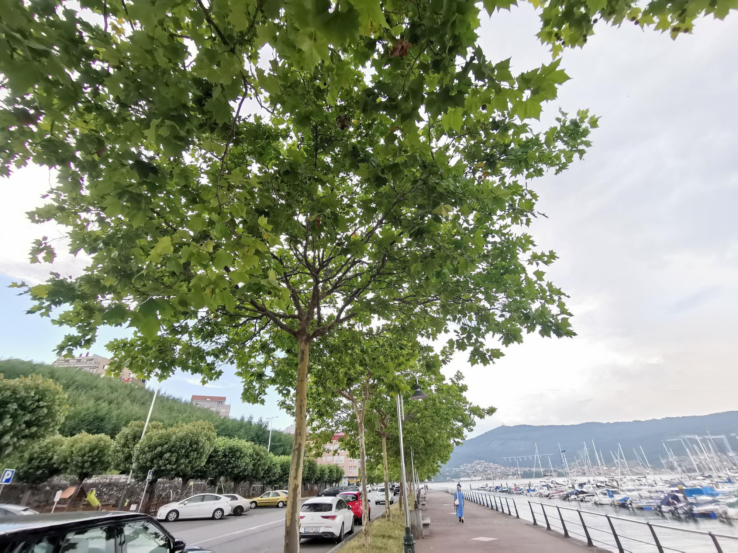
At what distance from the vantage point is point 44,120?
445 centimetres

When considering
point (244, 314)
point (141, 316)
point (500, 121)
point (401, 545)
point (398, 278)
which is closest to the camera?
point (141, 316)

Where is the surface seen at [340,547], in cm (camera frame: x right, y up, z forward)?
(-92, -868, 1175)

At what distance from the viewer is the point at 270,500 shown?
32750 mm

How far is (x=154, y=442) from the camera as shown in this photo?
84.1 ft

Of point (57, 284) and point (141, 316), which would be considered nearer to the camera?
point (141, 316)

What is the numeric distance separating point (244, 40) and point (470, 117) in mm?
2921

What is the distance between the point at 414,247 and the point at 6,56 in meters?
4.62

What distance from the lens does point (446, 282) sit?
650 centimetres

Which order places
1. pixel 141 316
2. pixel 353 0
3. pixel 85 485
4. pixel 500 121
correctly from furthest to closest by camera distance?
pixel 85 485, pixel 500 121, pixel 141 316, pixel 353 0

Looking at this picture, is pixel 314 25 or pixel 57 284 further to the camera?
pixel 57 284

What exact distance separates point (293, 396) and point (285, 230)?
7153mm

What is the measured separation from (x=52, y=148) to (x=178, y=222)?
148 cm

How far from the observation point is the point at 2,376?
58.0ft

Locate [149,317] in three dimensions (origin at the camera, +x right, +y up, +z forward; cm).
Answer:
(-174, -33, 291)

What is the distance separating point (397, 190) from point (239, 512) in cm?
2801

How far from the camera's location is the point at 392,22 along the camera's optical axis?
3.06m

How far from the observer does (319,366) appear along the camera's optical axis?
11.0 metres

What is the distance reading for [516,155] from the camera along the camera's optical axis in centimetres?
529

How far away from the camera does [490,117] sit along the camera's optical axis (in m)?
4.69

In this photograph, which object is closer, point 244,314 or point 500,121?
point 500,121

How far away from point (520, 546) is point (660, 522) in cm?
4925

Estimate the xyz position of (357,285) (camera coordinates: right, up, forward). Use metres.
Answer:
(-0.26, -0.19, 8.02)
